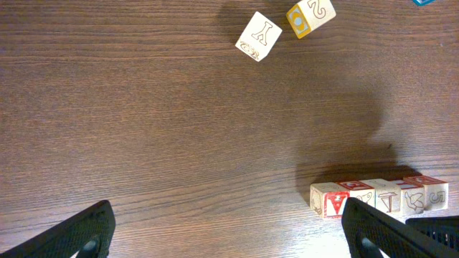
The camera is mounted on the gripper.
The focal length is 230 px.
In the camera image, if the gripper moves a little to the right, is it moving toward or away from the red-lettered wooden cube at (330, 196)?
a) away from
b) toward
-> b
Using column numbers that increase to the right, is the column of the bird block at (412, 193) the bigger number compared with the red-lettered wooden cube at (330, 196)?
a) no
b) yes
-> b
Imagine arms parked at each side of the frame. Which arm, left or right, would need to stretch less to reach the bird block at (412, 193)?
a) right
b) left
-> a
